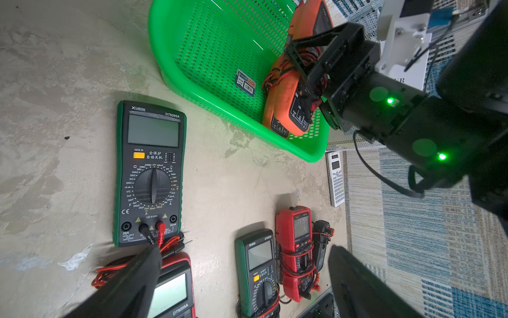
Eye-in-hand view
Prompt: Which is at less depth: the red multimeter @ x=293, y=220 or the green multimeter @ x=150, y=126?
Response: The green multimeter.

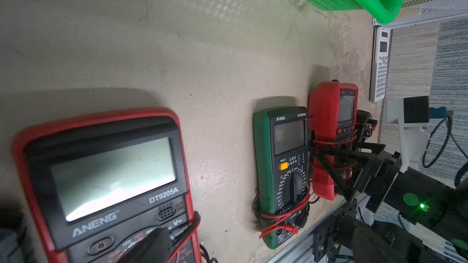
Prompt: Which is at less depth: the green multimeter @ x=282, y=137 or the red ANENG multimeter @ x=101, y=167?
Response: The red ANENG multimeter.

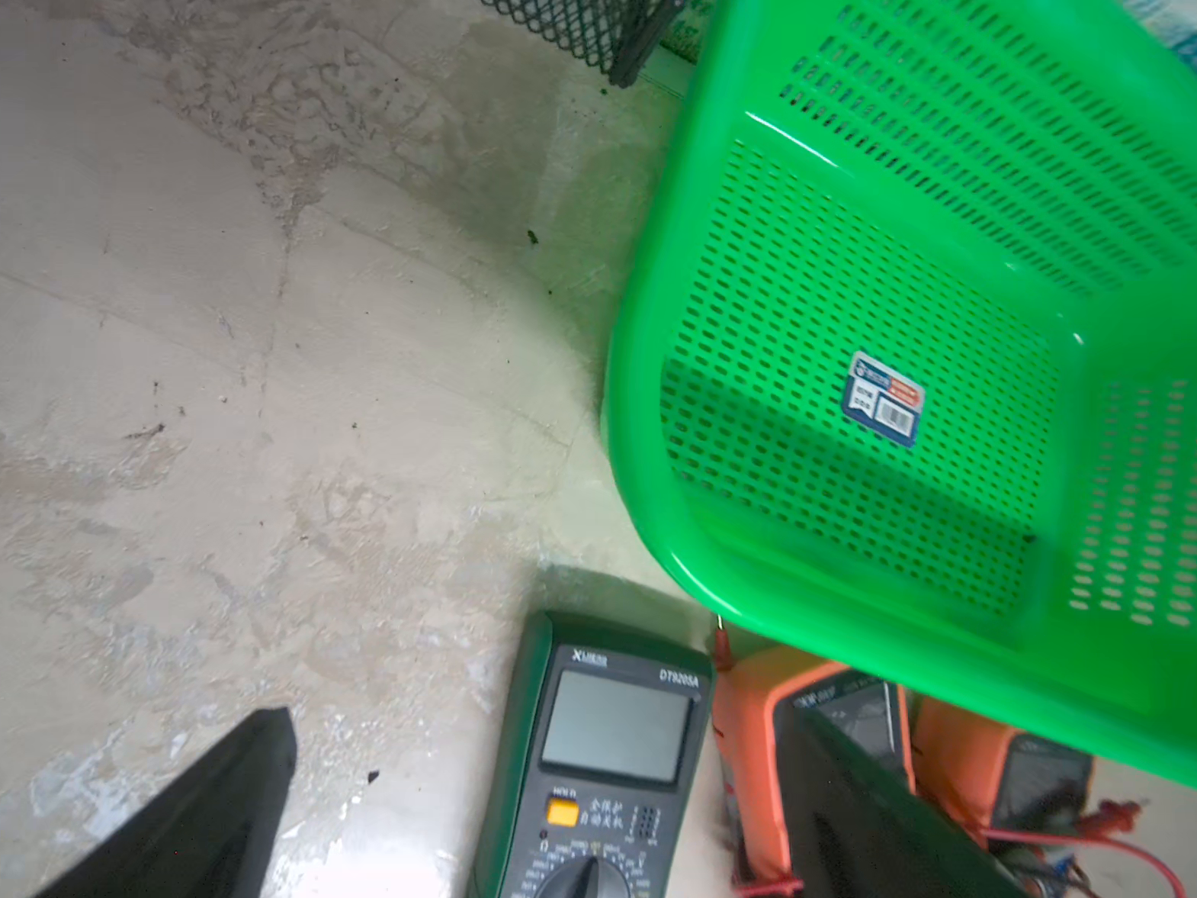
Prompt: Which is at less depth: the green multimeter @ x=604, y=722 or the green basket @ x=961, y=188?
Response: The green multimeter.

